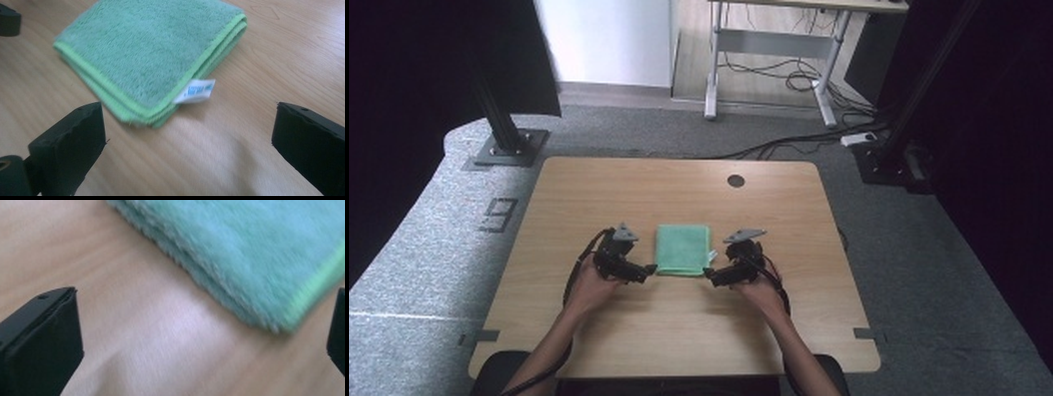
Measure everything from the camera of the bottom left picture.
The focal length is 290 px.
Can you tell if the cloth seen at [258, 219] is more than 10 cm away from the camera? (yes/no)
yes
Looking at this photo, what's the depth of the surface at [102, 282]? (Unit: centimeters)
14.7 cm
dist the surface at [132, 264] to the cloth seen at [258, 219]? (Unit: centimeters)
7.2 cm
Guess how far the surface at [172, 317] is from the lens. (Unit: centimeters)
13.8 cm
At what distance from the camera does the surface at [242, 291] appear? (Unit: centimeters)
13.6 cm
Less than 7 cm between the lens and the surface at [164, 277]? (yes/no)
no
